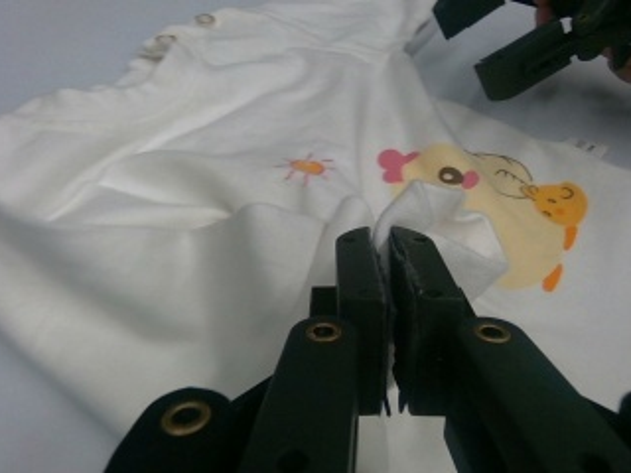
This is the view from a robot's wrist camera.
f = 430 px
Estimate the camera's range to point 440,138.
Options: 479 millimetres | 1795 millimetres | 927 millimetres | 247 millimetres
247 millimetres
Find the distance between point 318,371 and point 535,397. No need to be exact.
30 millimetres
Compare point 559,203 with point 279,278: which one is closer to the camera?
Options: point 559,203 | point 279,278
point 279,278
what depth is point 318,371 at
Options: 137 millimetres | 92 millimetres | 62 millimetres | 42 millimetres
62 millimetres
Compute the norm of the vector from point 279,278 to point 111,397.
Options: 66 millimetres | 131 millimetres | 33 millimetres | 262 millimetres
66 millimetres
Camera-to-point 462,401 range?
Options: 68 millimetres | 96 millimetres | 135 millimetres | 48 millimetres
68 millimetres
